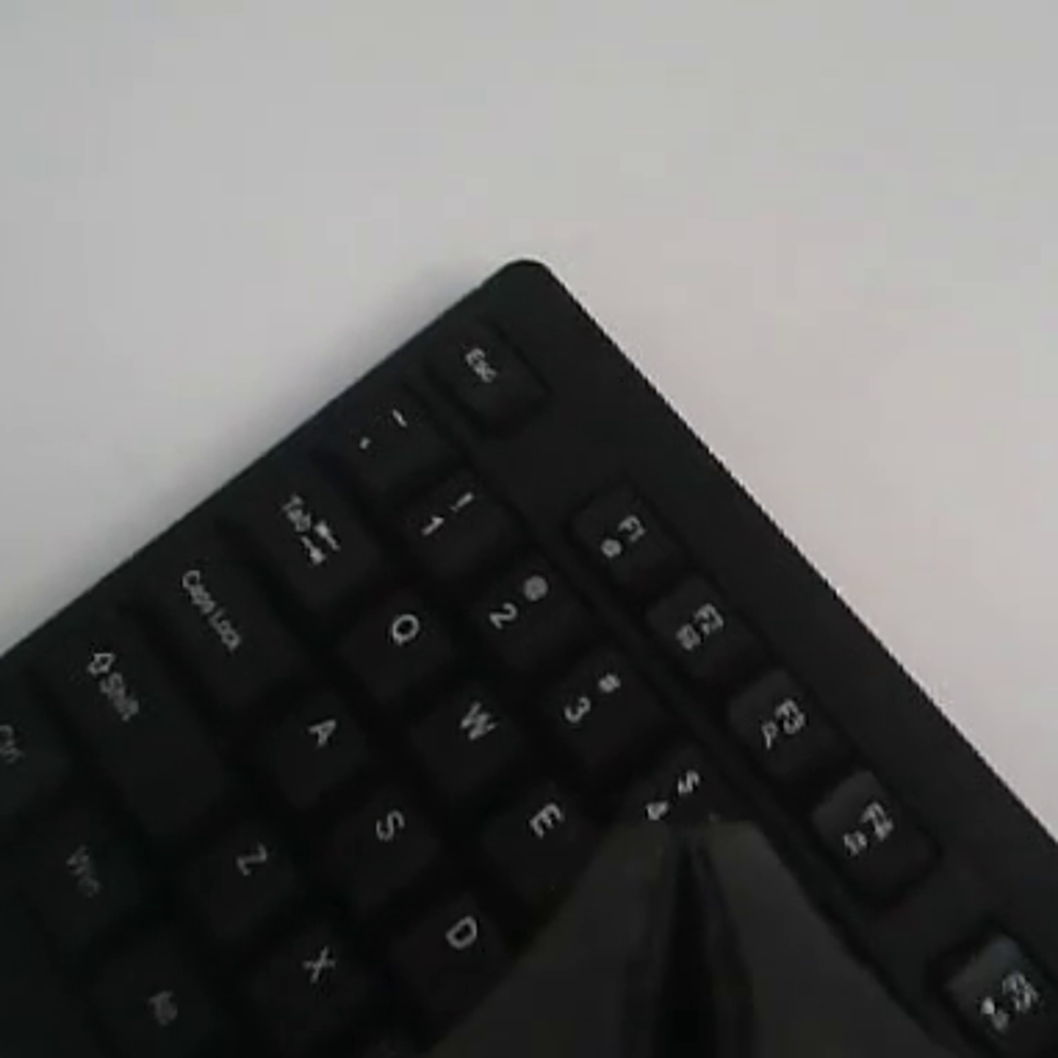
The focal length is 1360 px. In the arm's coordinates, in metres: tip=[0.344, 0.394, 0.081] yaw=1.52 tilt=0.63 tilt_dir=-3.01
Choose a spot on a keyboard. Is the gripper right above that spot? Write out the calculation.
Keyboard: pixel (242, 829)
Going straight down, the gripper lands at: (736, 982)
Error right in the image ≈ -0.074 m
Error up in the image ≈ 0.021 m
Image right, in the arm's axes = (cos(yaw), sin(yaw)) = (cos(1.52), sin(1.52)) = (0.051, 0.999)
Image up, in the arm's axes = (-sin(yaw), cos(yaw)) = (-0.999, 0.051)
Move = error right × image right + error up × image up = -0.074 × (0.051, 0.999) + 0.021 × (-0.999, 0.051) = (-0.025, -0.073) m
Target = tip + move = (0.344, 0.394) + (-0.025, -0.073) = (0.319, 0.321) m
Length of the move = √((-0.025)² + (-0.073)²) = 0.077 m
Lined up (within 0.02 m)? 0.077 ≥ 0.02, so no
